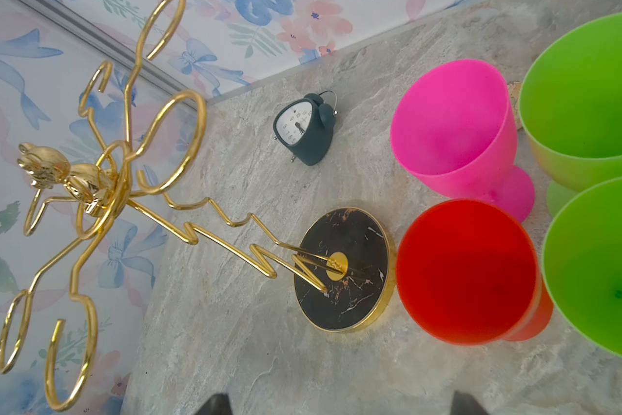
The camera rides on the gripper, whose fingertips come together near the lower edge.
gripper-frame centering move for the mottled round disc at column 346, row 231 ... 1.4 cm to the right, 11.7 cm down
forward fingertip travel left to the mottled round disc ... 32.4 cm
